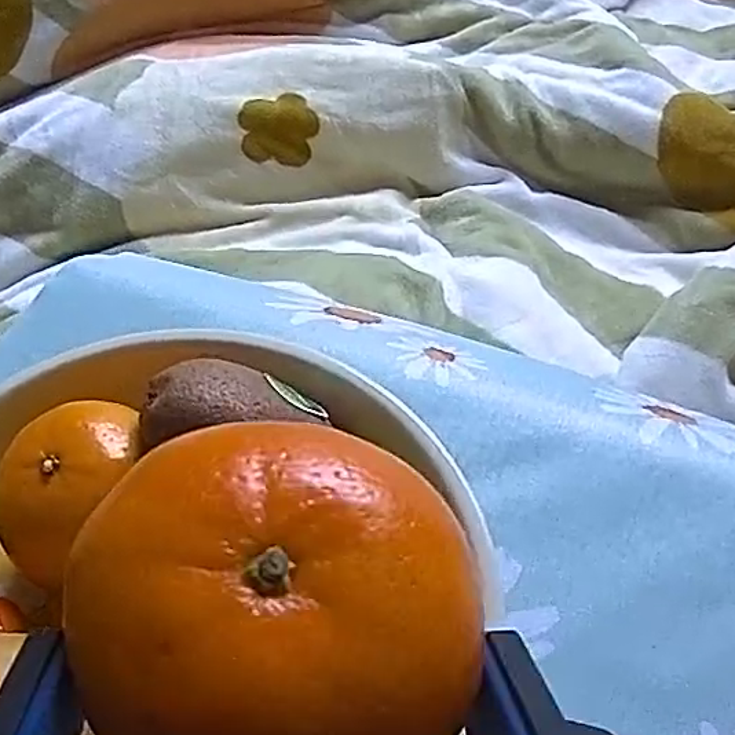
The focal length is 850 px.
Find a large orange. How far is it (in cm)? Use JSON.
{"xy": [269, 593], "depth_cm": 9.7}
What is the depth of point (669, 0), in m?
0.752
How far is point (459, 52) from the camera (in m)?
0.694
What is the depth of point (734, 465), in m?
0.250
